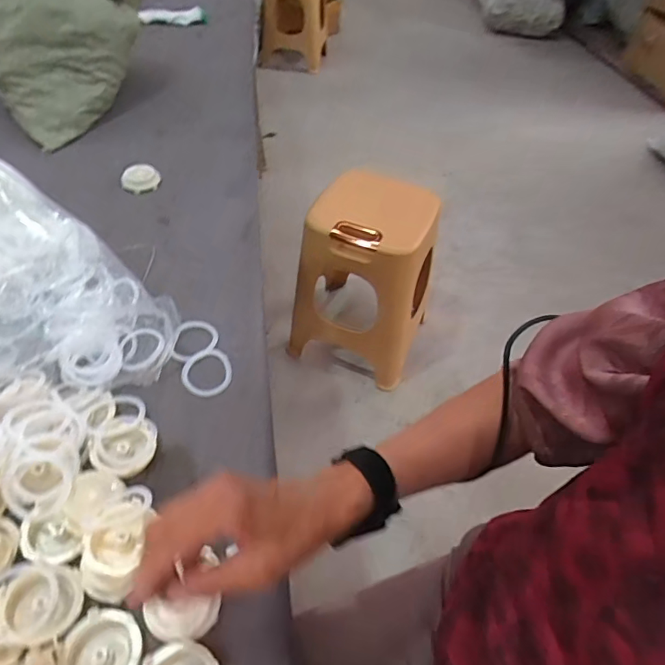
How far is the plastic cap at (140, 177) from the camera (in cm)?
81.5
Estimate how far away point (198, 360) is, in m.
0.564
